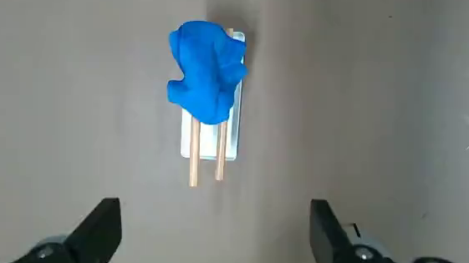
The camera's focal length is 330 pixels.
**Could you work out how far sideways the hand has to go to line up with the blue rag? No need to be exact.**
left 31 millimeters

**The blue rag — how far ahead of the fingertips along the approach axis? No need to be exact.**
281 millimeters

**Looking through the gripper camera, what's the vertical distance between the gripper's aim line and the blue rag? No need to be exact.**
up 72 millimeters

